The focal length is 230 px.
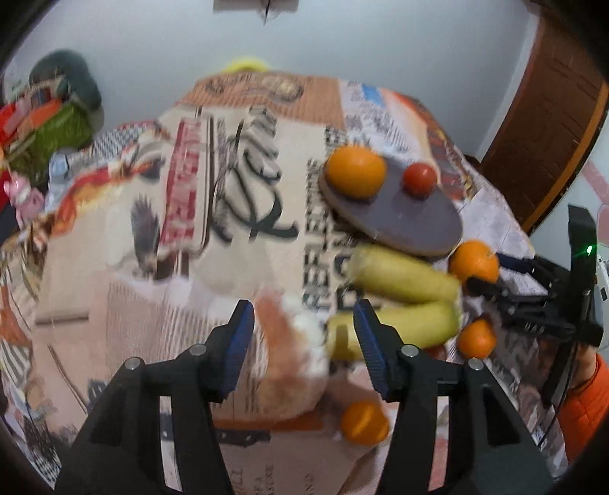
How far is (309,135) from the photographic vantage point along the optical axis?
0.35 metres

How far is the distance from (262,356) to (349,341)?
0.06 metres

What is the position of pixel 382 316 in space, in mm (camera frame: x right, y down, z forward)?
(55, 51, 157)

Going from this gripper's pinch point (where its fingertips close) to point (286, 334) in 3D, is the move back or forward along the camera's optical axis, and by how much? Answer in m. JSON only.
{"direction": "forward", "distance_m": 0.029}

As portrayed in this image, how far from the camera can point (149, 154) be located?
0.23m

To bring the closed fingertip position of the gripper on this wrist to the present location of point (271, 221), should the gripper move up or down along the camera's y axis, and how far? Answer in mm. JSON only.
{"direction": "up", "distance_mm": 59}

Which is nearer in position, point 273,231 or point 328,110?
point 273,231

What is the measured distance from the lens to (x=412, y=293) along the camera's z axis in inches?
7.11

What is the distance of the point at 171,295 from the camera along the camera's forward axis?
0.15 meters

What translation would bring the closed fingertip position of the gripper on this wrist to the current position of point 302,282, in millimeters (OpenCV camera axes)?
(-2, -4, 65)

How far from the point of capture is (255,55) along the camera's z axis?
2.917 feet

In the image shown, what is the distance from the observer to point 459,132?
4.915 feet

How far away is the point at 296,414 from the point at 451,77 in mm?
1893

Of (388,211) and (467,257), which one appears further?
(388,211)

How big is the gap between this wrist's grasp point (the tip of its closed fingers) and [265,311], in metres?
0.06

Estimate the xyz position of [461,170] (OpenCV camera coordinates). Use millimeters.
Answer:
(318, -153, 383)

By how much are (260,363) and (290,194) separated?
17.9cm

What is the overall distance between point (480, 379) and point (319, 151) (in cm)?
33.6

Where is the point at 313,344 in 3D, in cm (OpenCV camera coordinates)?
(0.5, 6.9, 15.3)

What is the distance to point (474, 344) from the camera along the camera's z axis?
0.15m

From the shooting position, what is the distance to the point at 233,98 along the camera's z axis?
1.179 ft

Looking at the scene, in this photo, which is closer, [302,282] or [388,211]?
[302,282]

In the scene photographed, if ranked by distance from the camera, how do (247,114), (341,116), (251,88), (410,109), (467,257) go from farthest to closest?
1. (410,109)
2. (341,116)
3. (251,88)
4. (247,114)
5. (467,257)

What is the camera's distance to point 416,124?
429mm

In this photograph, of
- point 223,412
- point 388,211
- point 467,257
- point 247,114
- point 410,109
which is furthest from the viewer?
point 410,109

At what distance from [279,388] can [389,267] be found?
12.7 cm

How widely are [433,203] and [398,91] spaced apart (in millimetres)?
1352
